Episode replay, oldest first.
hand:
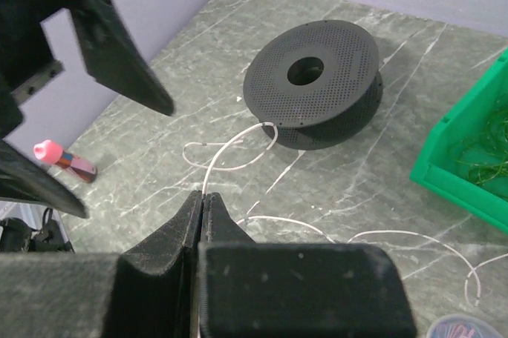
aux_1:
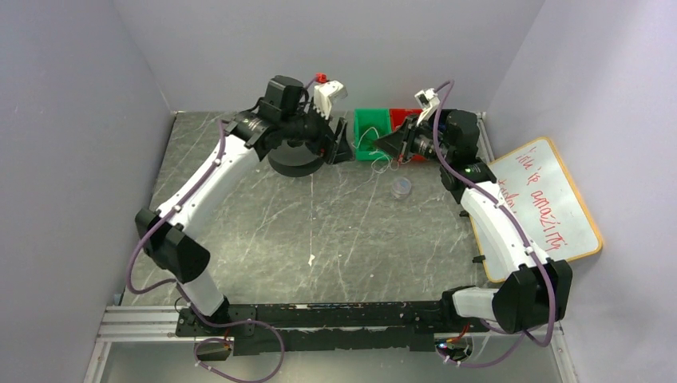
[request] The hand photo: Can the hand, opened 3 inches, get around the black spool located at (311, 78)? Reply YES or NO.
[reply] NO.
